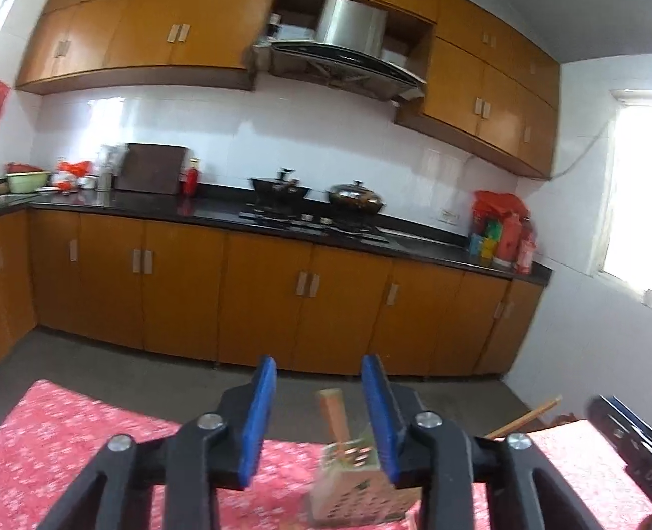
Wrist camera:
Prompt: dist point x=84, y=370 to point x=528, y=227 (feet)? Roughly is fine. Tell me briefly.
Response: The vector from point x=84, y=370 to point x=528, y=227 has a length of 9 feet.

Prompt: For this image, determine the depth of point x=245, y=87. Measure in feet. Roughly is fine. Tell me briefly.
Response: The camera sees point x=245, y=87 at a depth of 5 feet.

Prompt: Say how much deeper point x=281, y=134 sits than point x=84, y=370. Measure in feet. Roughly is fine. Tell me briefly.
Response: With point x=84, y=370 set to zero depth, point x=281, y=134 sits at 2 feet.

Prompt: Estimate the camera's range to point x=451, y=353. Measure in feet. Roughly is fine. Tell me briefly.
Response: The range from the camera to point x=451, y=353 is 5 feet.

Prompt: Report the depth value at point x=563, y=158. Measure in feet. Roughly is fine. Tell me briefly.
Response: Point x=563, y=158 has a depth from the camera of 5 feet.

